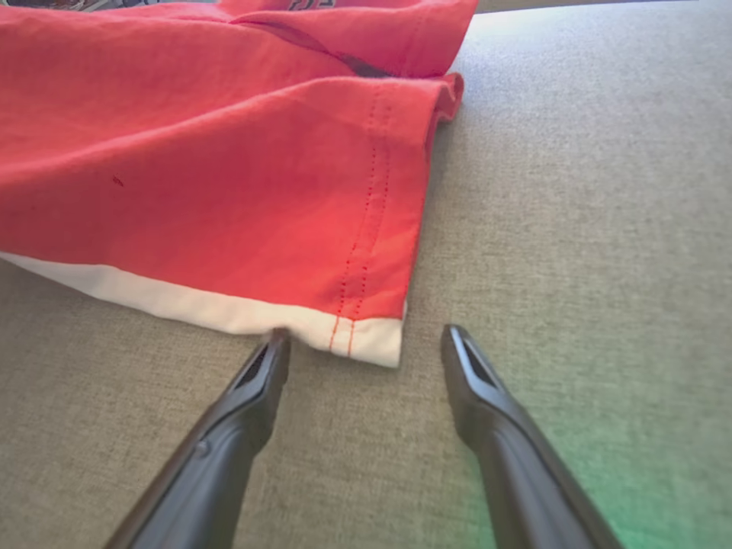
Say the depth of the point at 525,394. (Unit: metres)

Looks like 0.095 metres.

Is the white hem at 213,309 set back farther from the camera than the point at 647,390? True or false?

true

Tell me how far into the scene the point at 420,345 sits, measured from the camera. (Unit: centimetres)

Estimated at 10.9 centimetres.

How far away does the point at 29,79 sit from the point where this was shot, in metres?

0.145 metres, roughly.

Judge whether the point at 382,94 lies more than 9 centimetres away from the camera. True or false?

true

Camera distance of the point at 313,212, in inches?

Roughly 5.2 inches.

